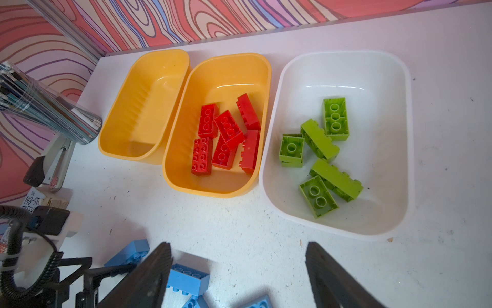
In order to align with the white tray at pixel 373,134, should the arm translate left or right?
right
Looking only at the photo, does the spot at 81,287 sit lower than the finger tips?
yes
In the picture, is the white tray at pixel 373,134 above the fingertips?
yes
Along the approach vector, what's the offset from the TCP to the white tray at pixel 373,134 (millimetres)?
185 millimetres
